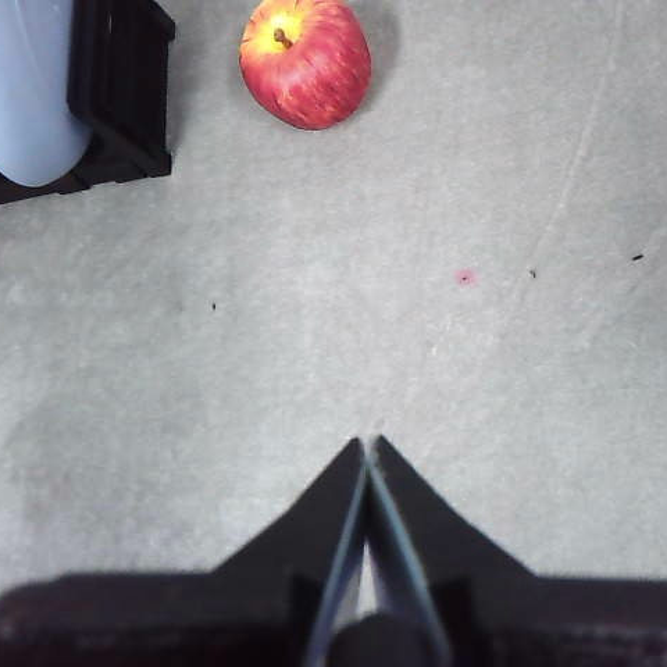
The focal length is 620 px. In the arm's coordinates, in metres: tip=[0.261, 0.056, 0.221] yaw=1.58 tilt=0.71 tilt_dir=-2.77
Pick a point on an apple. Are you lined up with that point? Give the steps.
Apple: at (306, 63)
Spot straight below the gripper: (484, 492)
Gap right in the image ≈ -0.081 m
Gap up in the image ≈ 0.228 m
Image right, in the arm's axes = (cos(yaw), sin(yaw)) = (cos(1.58), sin(1.58)) = (-0.009, 1.000)
Image up, in the arm's axes = (-sin(yaw), cos(yaw)) = (-1.000, -0.009)
Move = gap right · image right + gap up · image up = -0.081 · (-0.009, 1.000) + 0.228 · (-1.000, -0.009) = (-0.227, -0.083) m
Target = tip + move = (0.261, 0.056) + (-0.227, -0.083) = (0.034, -0.027) m
Distance to move = √((-0.227)² + (-0.083)²) = 0.242 m
Lined up (within 0.02 m)? 0.242 ≥ 0.02, so no
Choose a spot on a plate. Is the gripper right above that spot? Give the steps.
Plate: at (0, 52)
Spot straight below the gripper: (484, 492)
Gap right in the image ≈ -0.204 m
Gap up in the image ≈ 0.198 m
Image right, in the arm's axes = (cos(yaw), sin(yaw)) = (cos(1.58), sin(1.58)) = (-0.009, 1.000)
Image up, in the arm's axes = (-sin(yaw), cos(yaw)) = (-1.000, -0.009)
Move = gap right · image right + gap up · image up = -0.204 · (-0.009, 1.000) + 0.198 · (-1.000, -0.009) = (-0.196, -0.206) m
Target = tip + move = (0.261, 0.056) + (-0.196, -0.206) = (0.065, -0.150) m
Distance to move = √((-0.196)² + (-0.206)²) = 0.284 m
Lined up (within 0.02 m)? 0.284 ≥ 0.02, so no
